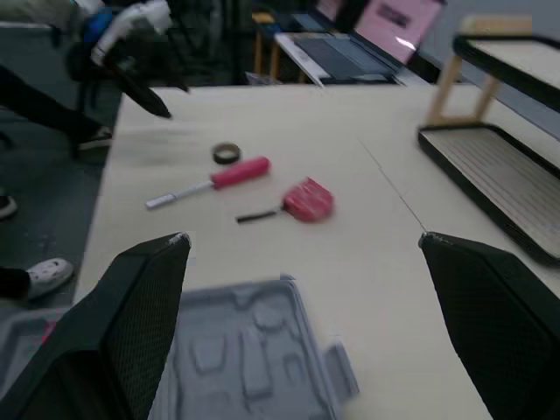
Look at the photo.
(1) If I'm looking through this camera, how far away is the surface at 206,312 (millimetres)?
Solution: 308mm.
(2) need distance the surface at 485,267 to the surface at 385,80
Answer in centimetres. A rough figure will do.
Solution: 114cm.
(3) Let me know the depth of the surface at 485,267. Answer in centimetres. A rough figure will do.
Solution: 7cm.
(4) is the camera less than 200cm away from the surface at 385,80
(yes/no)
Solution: Yes.
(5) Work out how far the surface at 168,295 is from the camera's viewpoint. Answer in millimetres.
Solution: 84mm.
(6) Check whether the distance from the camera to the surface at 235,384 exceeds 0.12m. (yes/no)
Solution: Yes.
